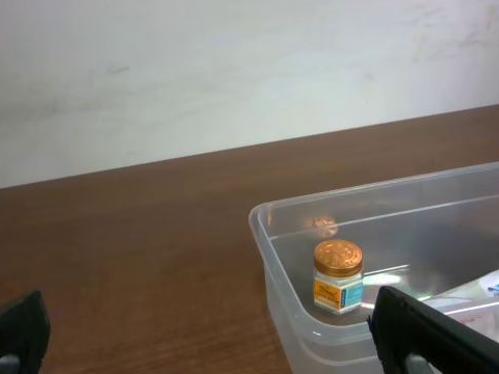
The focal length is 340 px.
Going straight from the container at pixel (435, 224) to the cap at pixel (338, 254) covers 11.1 centimetres.
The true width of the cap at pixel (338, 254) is 3.8 centimetres.
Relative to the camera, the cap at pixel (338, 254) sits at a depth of 28.2 centimetres.
